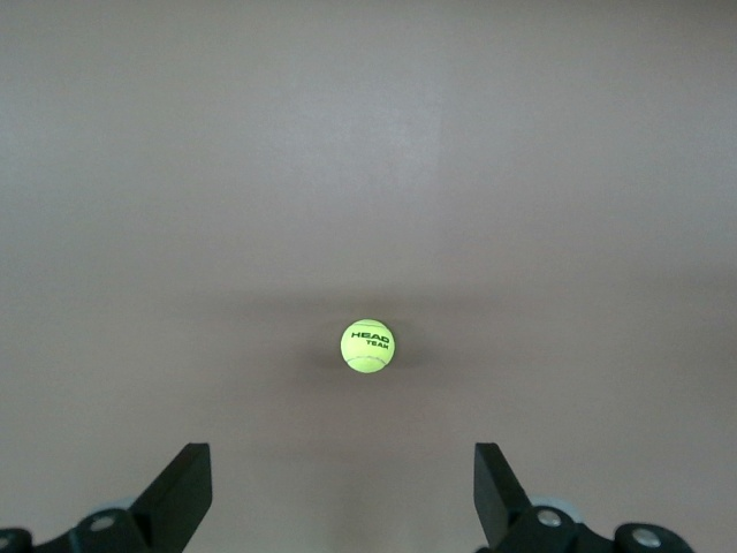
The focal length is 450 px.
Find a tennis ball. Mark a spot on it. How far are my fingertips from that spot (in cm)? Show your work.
Where the fingertips would meet: pixel (344, 450), depth ~ 16.4 cm
Tennis ball: pixel (369, 345), depth ~ 53.3 cm
Forward = object depth - fingertip depth = 53.3 - 16.4 = 36.9 cm
Right of the fingertips ~ 0.7 cm
Down from the fingertips ~ 1.3 cm
Distance = sqrt(forward**2 + right**2 + down**2) = sqrt(36.9**2 + 0.7**2 + 1.3**2) = 36.9 cm
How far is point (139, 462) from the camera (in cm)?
61.9
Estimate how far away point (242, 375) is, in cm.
59.7
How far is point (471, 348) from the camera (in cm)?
59.0
